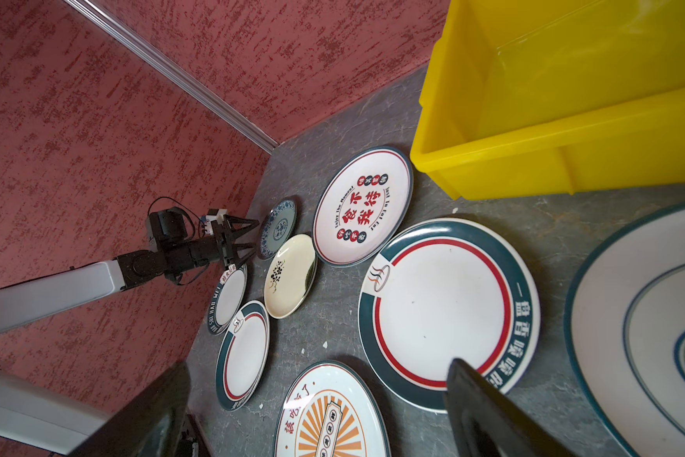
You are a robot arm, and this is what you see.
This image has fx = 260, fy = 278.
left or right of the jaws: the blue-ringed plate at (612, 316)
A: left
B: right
B: right
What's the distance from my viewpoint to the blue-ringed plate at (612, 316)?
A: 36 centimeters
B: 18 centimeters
B: 18 centimeters
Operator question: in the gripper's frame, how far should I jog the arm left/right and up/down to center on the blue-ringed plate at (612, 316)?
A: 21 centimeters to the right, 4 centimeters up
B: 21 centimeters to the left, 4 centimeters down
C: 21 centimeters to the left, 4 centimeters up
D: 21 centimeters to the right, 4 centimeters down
D: 21 centimeters to the right, 4 centimeters down
